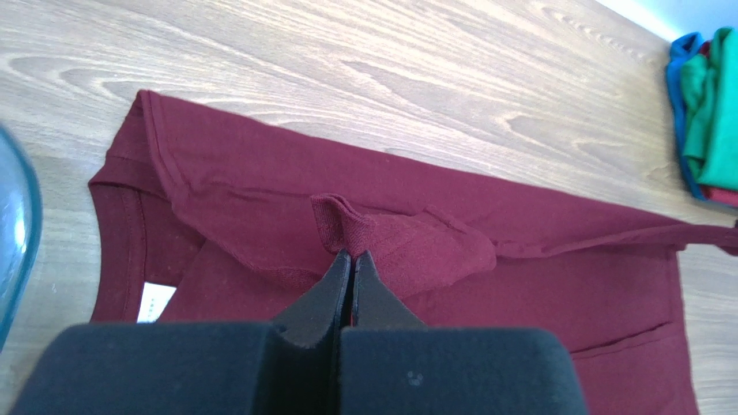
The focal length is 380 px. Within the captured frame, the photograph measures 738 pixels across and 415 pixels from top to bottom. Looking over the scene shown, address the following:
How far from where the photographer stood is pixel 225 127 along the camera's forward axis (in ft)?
0.906

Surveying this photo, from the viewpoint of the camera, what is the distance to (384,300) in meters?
0.093

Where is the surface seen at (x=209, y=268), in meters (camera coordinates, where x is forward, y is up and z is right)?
(0.257, -0.038, -0.111)

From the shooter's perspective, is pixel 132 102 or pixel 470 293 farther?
pixel 470 293

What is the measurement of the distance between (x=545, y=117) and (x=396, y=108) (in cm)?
19.6

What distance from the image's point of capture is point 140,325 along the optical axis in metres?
0.034

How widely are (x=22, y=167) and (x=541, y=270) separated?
1.343ft

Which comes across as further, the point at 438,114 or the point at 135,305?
the point at 438,114

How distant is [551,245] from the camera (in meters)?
0.388

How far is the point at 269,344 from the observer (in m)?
0.037

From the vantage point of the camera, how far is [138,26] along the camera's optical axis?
27.1 cm

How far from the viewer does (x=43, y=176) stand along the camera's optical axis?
0.234m

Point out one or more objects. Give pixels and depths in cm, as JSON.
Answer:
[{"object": "maroon shirt", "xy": [520, 233], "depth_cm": 37.5}, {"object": "bin", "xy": [12, 233], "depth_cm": 15.9}, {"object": "label", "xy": [156, 302], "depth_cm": 24.5}]

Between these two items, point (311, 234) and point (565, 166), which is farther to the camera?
point (565, 166)

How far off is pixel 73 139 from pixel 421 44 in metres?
0.304

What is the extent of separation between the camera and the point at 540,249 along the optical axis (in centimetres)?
37.9

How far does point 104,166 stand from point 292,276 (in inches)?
5.67

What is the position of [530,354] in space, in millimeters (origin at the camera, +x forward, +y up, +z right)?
(32, -12, 14)
